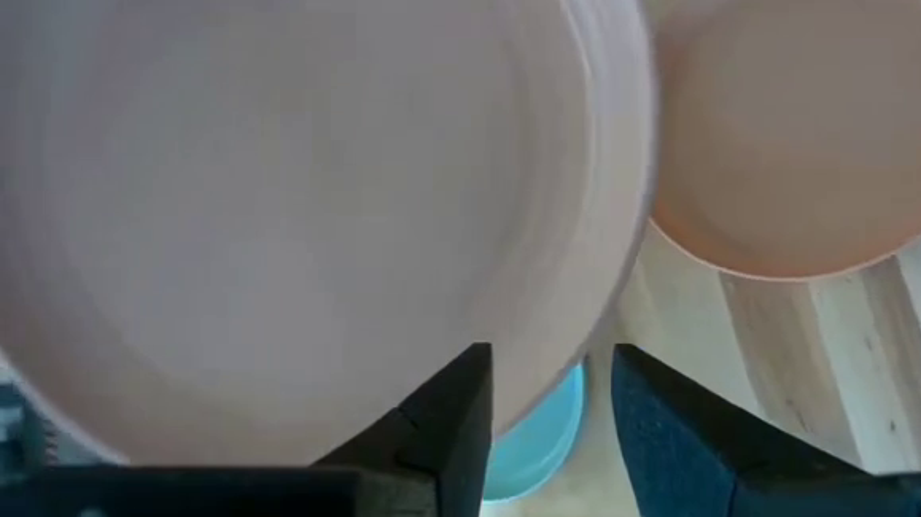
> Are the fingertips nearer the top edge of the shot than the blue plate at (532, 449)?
yes
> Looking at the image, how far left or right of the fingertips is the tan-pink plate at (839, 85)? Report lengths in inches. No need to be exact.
7 in to the right
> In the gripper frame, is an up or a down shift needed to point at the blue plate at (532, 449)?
down
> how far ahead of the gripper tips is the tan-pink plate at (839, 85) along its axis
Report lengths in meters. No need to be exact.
about 0.20 m
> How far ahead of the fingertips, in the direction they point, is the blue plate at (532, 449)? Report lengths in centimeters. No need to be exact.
about 21 cm
